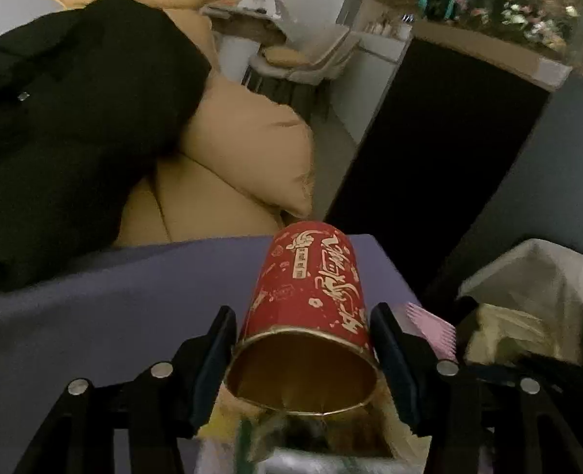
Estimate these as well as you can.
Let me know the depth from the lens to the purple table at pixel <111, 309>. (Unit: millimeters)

I'd estimate 243 mm.

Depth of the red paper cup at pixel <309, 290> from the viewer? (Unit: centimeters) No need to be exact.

Its depth is about 12 cm.

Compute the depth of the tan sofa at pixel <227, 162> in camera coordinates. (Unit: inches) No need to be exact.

Estimated at 18 in.

